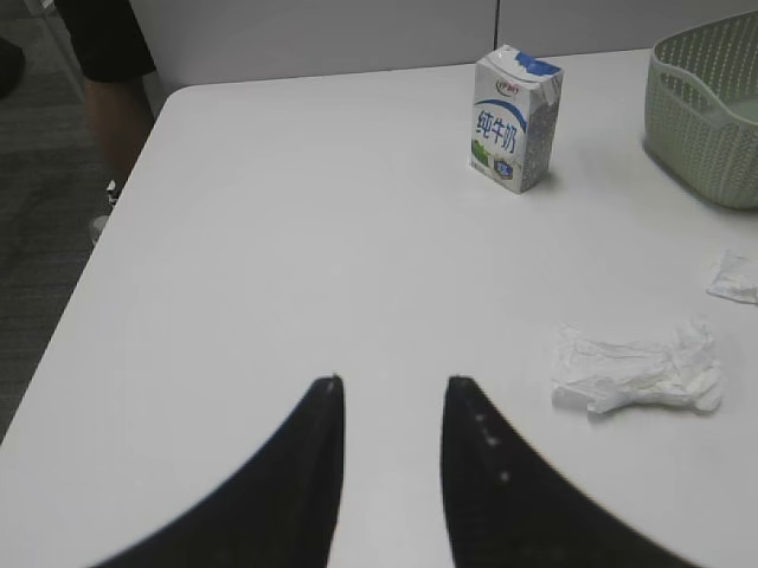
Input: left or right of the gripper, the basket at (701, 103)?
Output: To line up with the basket at (701, 103), the gripper must shift right.
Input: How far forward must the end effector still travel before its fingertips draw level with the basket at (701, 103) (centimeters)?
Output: The along-axis distance from the fingertips to the basket at (701, 103) works out to 37.5 cm.
